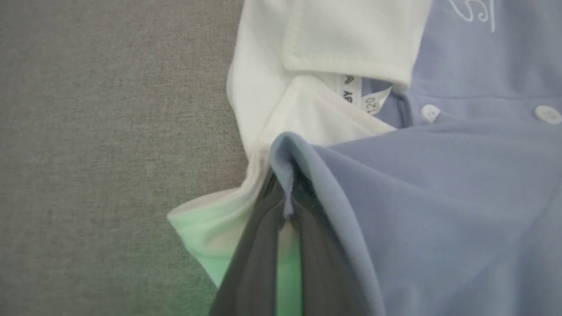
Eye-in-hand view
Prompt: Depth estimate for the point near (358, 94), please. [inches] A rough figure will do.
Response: 4 in.

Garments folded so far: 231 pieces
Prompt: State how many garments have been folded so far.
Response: 231 pieces

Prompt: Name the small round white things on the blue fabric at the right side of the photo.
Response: They are buttons on the garment.

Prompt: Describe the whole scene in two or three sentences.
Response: A blue and white garment with buttons and a collar lies on a grey woven surface. Dark gripper fingers reach in from the bottom edge, with a raised fold of the blue fabric at their tips. A greenish tint falls on the white fabric near the gripper.

